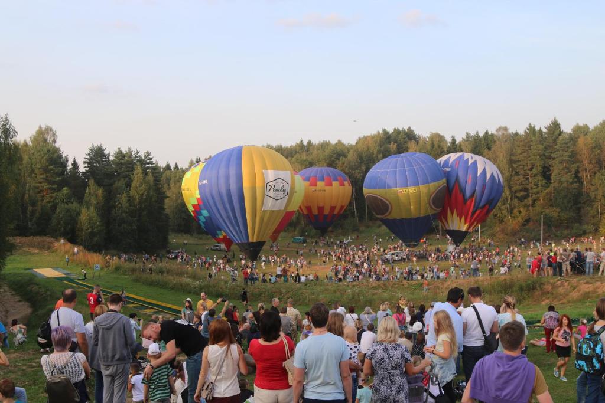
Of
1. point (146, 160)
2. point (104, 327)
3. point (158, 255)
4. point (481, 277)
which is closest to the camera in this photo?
point (104, 327)

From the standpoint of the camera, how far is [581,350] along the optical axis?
220 inches

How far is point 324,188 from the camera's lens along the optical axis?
56.2 meters

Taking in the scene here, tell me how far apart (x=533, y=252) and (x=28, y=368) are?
33378mm

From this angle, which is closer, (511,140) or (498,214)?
(498,214)

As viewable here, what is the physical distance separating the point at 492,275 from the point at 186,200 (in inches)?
960

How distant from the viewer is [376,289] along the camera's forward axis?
2359 cm

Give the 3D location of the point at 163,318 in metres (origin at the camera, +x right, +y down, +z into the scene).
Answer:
(-2.55, 2.17, 11.07)

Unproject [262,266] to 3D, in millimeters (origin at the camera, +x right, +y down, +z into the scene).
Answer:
(-2460, 4008, 37062)

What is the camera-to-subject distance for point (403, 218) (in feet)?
133

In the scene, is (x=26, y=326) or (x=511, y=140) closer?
(x=26, y=326)

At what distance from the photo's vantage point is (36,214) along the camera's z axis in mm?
48625

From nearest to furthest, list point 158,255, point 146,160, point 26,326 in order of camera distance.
point 26,326
point 158,255
point 146,160

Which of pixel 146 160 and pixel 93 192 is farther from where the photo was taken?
pixel 146 160

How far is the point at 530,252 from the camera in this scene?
37438mm

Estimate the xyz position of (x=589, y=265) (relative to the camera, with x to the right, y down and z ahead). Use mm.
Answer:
(10134, 2271, 21188)

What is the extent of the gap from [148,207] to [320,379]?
53.4 m

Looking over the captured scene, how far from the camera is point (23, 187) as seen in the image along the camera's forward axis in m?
49.1

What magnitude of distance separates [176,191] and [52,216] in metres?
29.2

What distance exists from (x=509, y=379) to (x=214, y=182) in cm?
3176

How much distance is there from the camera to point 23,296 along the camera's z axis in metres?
21.6

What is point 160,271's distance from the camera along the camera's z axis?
28391 millimetres

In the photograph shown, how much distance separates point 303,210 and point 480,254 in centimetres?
2341
